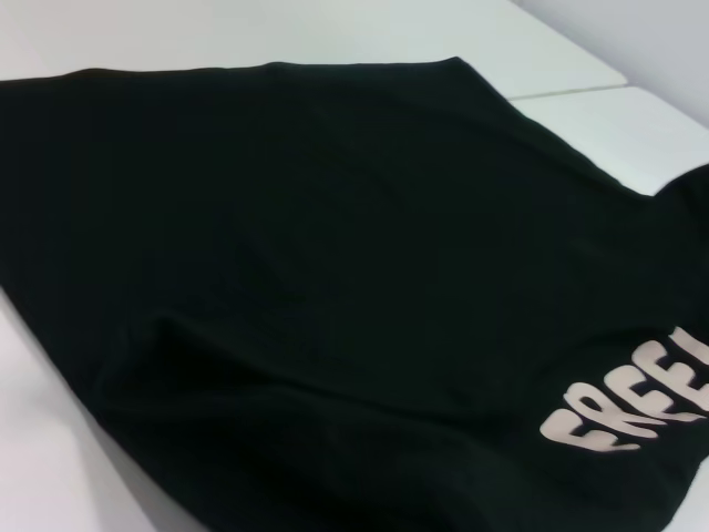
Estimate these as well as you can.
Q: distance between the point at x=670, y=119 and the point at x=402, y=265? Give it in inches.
The segment joining the point at x=670, y=119 and the point at x=402, y=265 has a length of 24 in.
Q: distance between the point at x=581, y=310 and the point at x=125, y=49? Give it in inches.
The segment joining the point at x=581, y=310 and the point at x=125, y=49 has a length of 14 in.
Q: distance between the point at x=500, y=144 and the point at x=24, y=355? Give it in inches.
The segment joining the point at x=500, y=144 and the point at x=24, y=355 has a length of 17 in.
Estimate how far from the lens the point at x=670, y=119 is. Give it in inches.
The point at x=670, y=119 has a depth from the camera of 33 in.
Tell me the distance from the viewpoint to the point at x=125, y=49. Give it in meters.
From the viewpoint of this photo, the point at x=125, y=49 is 0.49 m away.
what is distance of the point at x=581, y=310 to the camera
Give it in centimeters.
Seen from the camera, the point at x=581, y=310 lies at a depth of 42 cm.
